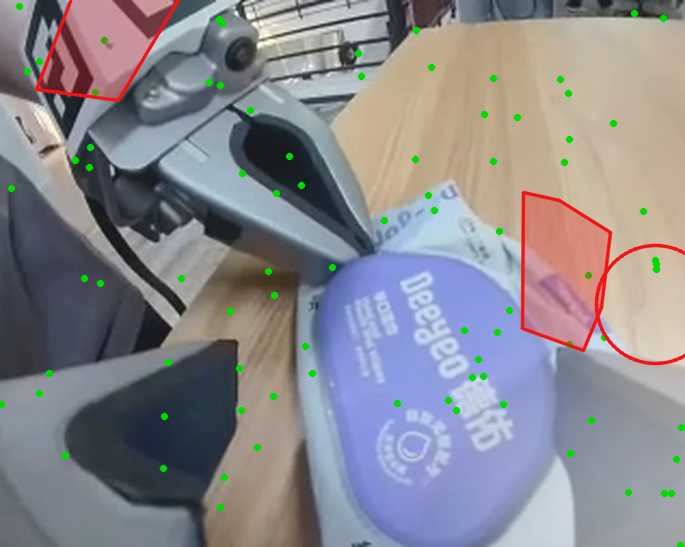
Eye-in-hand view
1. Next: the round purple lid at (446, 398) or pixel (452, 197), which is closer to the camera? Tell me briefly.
The round purple lid at (446, 398) is in front.
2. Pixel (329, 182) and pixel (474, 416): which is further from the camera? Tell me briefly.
Pixel (329, 182) is the more distant one.
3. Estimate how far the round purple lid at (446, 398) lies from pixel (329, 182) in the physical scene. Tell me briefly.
About 11.2 cm.
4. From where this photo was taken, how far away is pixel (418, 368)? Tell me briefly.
10.3 cm.
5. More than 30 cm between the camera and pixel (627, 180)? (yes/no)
no
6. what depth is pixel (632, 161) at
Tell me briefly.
It's roughly 15.5 cm from the lens.
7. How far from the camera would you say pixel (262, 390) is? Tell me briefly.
It's 15.6 cm away.
